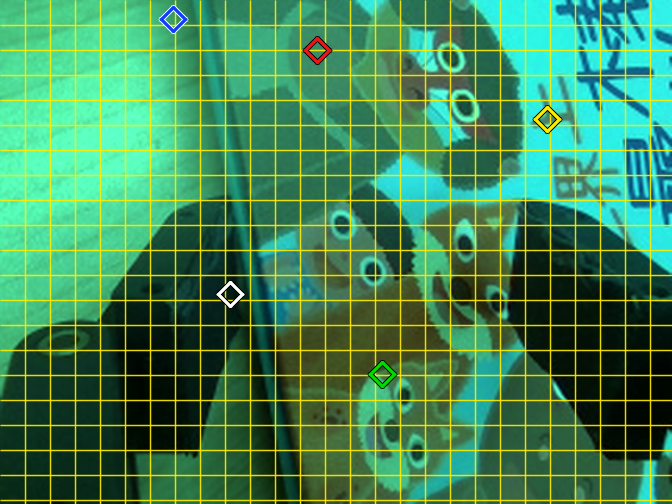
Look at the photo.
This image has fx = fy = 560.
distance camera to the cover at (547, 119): 13 cm
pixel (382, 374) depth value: 10 cm
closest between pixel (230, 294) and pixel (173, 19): pixel (230, 294)
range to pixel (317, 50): 10 cm
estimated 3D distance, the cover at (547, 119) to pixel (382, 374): 8 cm
